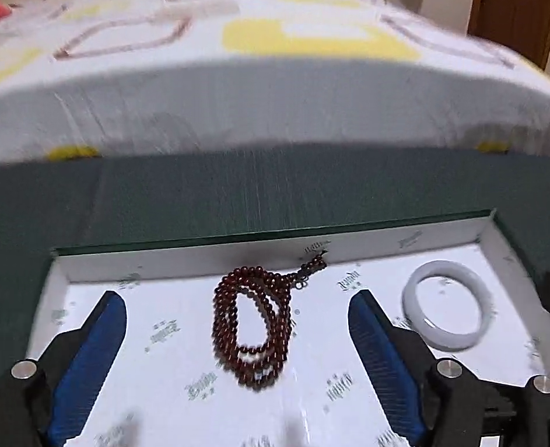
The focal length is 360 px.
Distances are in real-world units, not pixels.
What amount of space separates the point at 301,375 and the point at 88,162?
32.3 centimetres

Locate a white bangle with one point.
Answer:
[451,313]

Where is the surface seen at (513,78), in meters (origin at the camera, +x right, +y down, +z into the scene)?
(0.354, -0.201, 0.408)

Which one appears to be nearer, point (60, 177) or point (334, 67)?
point (60, 177)

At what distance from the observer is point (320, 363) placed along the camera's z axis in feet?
0.639

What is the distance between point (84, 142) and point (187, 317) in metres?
0.280

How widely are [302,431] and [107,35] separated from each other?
610 mm

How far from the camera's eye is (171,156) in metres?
0.374

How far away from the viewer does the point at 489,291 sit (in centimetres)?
22.2

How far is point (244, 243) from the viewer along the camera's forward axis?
220 mm

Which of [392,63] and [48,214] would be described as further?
[392,63]

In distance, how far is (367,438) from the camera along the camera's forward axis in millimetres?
162

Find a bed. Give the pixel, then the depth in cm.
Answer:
[209,62], 36.0 cm

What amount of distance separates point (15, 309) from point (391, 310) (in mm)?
259

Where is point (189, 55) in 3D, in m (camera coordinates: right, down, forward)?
(-0.096, -0.193, 0.373)

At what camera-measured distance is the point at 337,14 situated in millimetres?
579

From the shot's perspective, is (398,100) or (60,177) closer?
(60,177)

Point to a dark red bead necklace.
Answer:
(247, 330)

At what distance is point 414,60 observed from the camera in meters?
0.381

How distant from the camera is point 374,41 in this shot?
17.05 inches
